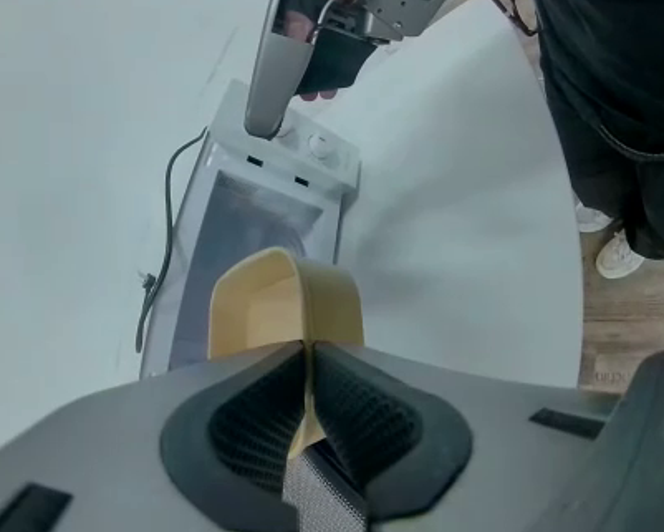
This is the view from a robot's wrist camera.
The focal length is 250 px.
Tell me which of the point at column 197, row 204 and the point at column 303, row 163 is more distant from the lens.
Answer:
The point at column 303, row 163 sits farther back.
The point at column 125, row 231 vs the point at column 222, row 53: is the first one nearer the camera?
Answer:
Yes.
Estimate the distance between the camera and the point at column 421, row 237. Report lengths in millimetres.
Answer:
Depth: 314 mm.
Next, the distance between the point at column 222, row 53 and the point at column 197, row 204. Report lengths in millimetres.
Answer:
Roughly 649 mm in a straight line.
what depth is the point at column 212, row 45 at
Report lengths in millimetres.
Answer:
525 mm or so.
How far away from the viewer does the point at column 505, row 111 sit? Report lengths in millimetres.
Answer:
The depth is 243 mm.
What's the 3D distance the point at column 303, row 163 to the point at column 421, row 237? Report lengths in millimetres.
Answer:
Close to 194 mm.
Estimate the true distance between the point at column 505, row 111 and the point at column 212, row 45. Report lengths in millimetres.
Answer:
roughly 807 mm
